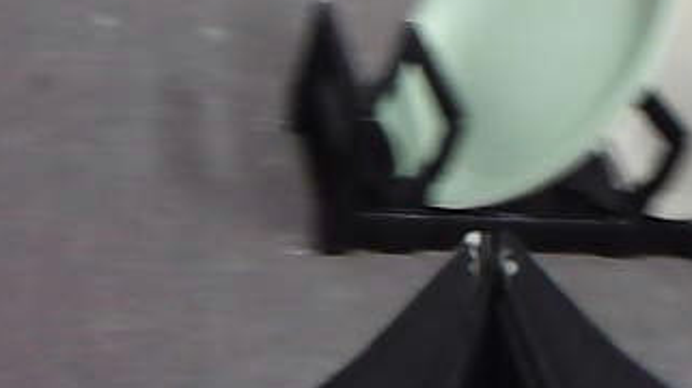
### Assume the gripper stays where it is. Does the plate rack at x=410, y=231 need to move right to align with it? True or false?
true

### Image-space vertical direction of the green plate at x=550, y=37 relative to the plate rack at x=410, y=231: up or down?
up

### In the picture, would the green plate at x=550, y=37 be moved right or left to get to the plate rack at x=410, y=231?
left

